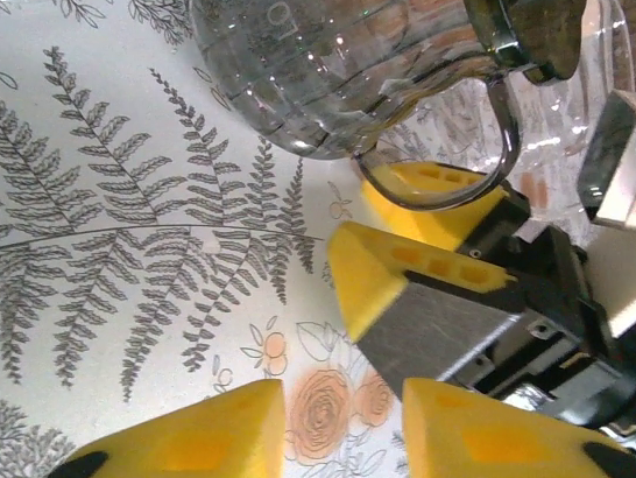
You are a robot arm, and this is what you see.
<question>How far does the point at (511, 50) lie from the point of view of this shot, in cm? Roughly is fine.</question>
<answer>It's roughly 11 centimeters from the lens.</answer>
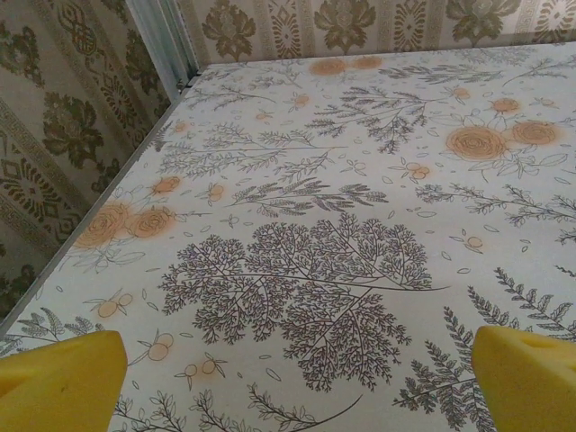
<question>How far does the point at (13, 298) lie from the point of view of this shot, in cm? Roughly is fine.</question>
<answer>It's roughly 28 centimeters from the lens.</answer>
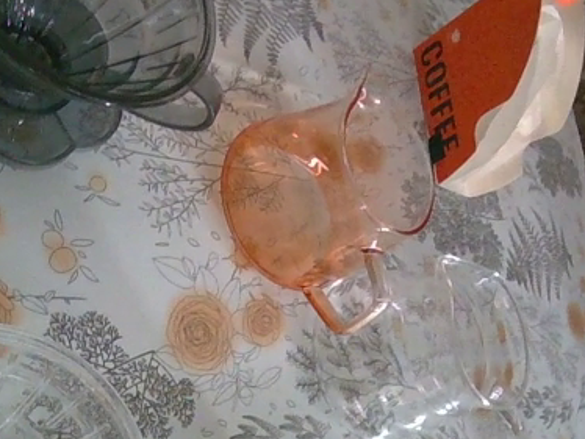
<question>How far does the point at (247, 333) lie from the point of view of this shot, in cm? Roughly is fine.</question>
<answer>It's roughly 33 centimeters from the lens.</answer>
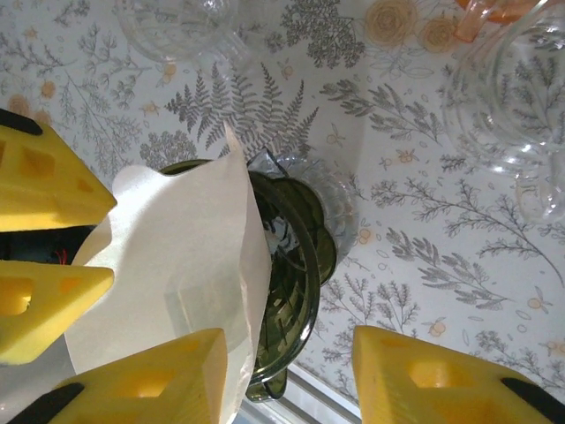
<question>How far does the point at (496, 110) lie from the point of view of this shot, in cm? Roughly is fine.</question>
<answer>It's roughly 26 centimeters from the lens.</answer>
